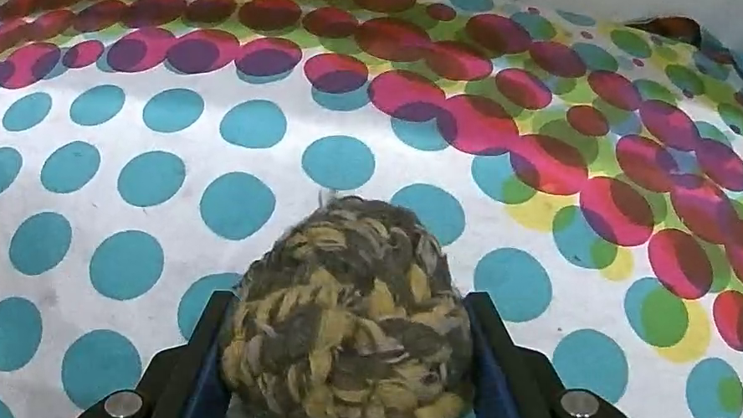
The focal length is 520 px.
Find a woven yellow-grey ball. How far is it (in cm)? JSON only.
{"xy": [348, 328], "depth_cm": 8.2}
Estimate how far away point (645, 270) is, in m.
0.15
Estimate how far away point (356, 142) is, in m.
0.18
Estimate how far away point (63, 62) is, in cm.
20.9
